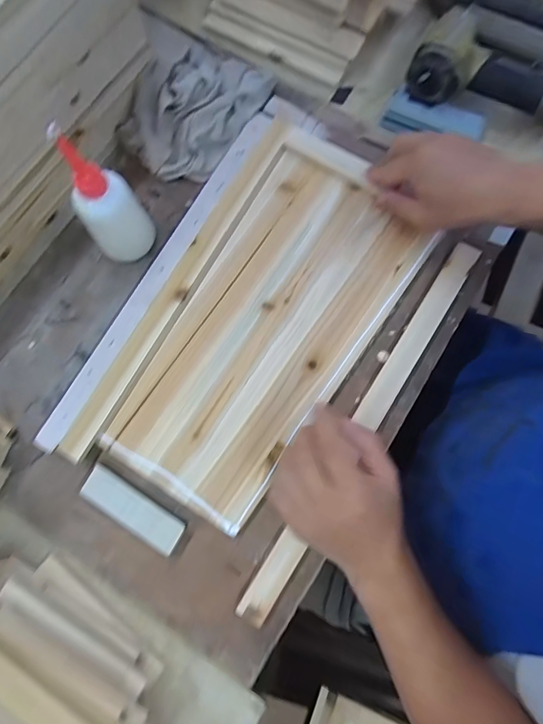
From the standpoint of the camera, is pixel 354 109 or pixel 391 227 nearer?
pixel 391 227

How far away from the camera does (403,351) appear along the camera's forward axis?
1.490 ft

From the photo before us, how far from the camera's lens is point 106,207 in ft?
1.335

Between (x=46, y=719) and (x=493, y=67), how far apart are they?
780 millimetres

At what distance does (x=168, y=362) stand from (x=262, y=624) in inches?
10.90

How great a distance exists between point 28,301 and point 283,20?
18.47 inches

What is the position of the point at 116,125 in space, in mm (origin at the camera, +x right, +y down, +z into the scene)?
(-190, -289, 513)

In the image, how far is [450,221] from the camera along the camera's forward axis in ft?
1.372

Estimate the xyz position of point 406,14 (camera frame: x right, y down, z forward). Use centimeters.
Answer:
(16.7, -43.2, 52.2)

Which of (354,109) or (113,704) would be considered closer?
(113,704)

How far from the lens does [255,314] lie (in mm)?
466

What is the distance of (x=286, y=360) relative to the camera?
455mm

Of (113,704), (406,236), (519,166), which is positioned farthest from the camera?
(406,236)

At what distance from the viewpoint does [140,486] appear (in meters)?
0.426

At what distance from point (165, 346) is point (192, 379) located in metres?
0.047

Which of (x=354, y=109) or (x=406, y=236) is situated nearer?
(x=406, y=236)

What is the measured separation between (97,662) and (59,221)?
0.478 m

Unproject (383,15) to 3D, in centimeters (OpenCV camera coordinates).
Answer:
(14.1, -43.8, 52.9)

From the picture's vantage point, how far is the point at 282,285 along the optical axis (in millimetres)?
470

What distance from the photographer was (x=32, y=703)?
1.112ft

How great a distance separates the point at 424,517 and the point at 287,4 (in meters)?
0.622

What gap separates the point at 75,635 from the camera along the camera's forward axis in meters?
0.377

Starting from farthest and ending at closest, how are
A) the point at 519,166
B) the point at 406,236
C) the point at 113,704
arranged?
1. the point at 406,236
2. the point at 519,166
3. the point at 113,704
